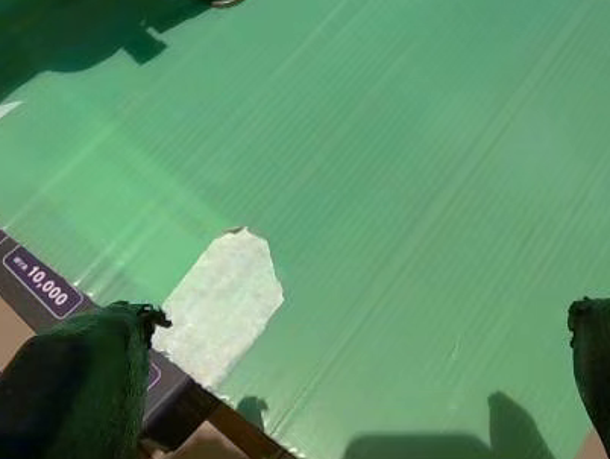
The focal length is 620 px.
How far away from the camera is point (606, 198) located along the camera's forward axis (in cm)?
20.2

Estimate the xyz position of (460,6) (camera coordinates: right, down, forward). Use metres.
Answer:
(0.061, -0.087, 0.243)

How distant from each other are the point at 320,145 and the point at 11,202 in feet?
0.341

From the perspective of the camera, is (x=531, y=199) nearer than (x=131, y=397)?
No

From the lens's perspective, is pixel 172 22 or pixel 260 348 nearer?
pixel 260 348

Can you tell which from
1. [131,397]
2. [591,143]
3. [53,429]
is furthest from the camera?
[591,143]

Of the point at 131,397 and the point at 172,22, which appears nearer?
the point at 131,397

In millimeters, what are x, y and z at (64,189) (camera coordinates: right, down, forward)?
(-79, -13, 206)

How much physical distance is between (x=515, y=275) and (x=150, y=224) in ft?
0.382

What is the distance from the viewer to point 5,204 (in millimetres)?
203

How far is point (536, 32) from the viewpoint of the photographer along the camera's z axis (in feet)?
0.775

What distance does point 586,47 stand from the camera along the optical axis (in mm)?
232

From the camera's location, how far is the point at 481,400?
175 mm

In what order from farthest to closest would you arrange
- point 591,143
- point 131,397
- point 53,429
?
1. point 591,143
2. point 131,397
3. point 53,429

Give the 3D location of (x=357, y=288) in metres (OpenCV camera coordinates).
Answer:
(0.016, 0.018, 0.189)

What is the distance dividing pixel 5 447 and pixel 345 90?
0.603 ft

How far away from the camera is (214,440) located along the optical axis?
2.380 ft

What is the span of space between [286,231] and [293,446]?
66 millimetres

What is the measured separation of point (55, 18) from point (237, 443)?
57.9 cm

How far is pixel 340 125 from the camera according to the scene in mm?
218

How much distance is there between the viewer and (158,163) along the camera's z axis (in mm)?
211

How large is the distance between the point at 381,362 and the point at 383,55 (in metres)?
0.117

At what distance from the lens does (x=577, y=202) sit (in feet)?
0.660
